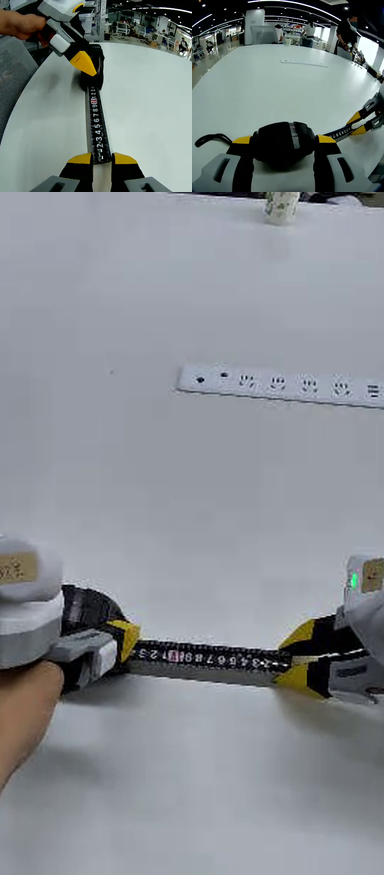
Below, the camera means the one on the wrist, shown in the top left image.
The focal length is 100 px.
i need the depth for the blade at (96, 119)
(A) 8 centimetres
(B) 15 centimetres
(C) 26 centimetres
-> (B) 15 centimetres
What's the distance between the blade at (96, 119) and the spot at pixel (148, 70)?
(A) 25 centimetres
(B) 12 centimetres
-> (A) 25 centimetres
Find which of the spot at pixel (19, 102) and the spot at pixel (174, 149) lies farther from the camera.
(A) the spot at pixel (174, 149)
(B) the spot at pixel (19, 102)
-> (B) the spot at pixel (19, 102)
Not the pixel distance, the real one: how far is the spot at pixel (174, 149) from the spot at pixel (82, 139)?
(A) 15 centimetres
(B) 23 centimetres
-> (A) 15 centimetres
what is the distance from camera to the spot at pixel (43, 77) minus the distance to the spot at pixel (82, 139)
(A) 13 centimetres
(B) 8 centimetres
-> (A) 13 centimetres
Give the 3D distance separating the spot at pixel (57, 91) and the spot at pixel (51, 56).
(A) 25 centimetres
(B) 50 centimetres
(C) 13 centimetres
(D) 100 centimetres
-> (A) 25 centimetres
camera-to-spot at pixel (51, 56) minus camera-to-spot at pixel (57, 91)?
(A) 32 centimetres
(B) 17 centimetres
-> (B) 17 centimetres
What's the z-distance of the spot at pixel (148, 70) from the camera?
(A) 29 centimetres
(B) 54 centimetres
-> (A) 29 centimetres
